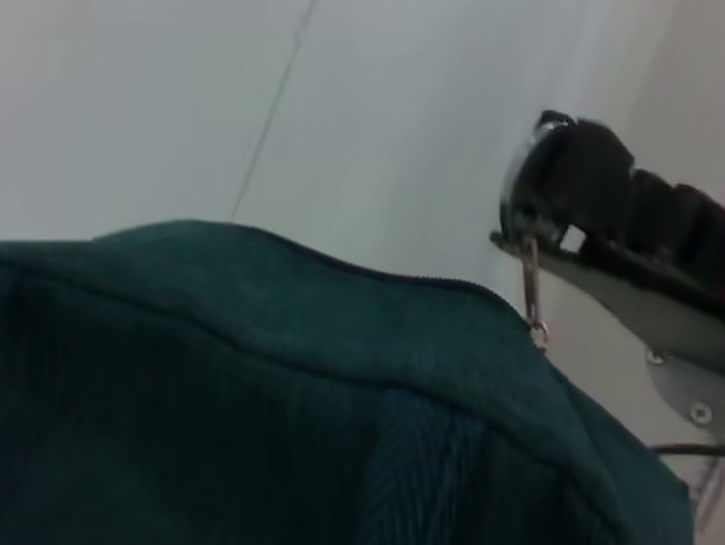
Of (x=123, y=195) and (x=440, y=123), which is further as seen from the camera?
(x=440, y=123)

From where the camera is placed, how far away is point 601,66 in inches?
51.85

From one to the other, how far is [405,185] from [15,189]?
1.598 ft

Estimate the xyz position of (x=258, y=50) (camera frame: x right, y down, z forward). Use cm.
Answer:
(-6.9, -14.9, 66.5)

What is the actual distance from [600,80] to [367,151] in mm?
580

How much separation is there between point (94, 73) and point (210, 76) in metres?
0.104

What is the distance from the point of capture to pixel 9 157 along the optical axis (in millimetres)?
513

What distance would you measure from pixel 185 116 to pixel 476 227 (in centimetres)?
58.2

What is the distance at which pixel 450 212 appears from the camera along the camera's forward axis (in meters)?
1.073

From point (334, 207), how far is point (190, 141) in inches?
8.93

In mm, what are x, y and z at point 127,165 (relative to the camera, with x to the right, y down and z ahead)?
(-142, -64, 599)

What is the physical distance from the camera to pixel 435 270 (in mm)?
1100

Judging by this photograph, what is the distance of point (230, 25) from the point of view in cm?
62.9

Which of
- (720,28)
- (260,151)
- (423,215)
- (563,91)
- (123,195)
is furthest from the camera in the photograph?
(720,28)

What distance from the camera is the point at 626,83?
4.690ft

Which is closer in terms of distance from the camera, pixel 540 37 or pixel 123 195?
pixel 123 195

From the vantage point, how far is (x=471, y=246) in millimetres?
1168

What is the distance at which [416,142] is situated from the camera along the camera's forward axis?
0.940 m

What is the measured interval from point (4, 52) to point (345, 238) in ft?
1.460

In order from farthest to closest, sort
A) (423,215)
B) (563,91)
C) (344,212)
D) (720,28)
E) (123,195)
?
(720,28) > (563,91) > (423,215) > (344,212) > (123,195)

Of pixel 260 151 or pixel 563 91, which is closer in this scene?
pixel 260 151

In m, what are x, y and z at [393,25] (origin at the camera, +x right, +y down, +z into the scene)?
(0.025, -0.200, 0.809)

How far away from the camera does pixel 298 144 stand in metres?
0.760
